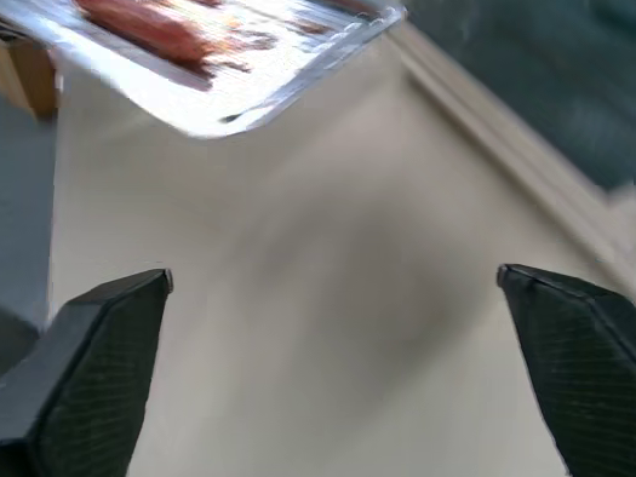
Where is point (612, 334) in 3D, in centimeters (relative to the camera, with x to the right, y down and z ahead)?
(4.1, 1.4, 6.7)

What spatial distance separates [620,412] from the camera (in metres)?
0.064

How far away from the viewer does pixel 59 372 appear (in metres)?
0.060

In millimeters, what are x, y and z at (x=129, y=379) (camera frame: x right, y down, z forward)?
(-30, 23, 76)

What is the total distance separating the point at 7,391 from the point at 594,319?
0.080 m

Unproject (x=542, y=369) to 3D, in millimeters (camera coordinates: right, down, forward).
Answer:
(40, 24, 85)

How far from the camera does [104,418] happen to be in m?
0.067

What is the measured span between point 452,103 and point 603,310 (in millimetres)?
230

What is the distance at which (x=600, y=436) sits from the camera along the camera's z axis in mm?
68

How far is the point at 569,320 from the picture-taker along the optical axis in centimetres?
7.6

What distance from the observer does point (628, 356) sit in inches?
2.50

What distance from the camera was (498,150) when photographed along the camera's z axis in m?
0.264

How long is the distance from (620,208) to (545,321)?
0.172 meters

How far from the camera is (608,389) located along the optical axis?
0.067 meters

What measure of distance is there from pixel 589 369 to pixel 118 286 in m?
0.079

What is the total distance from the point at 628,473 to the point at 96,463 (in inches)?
2.83

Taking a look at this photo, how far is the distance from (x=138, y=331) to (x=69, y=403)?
0.075ft

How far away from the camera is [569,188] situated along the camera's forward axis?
0.782 feet
